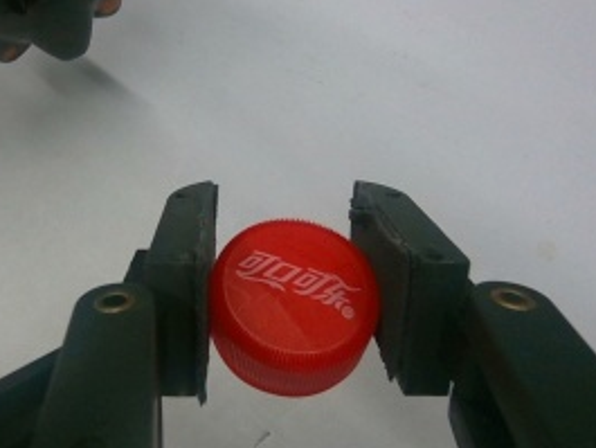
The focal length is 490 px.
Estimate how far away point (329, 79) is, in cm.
20.9
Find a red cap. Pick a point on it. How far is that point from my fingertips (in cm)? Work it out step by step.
Where the fingertips would meet: at (278, 221), depth ≈ 11.2 cm
Red cap: at (295, 296), depth ≈ 8.0 cm
Forward = object depth − fingertip depth = 8.0 − 11.2 = -3.2 cm
Right of the fingertips ≈ 0.0 cm
Down from the fingertips ≈ 1.0 cm
Total distance = √(forward² + right² + down²) = √((-3.2)² + 0.0² + 1.0²) = 3.4 cm
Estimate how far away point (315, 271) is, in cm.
8.4
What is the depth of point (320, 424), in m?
0.144
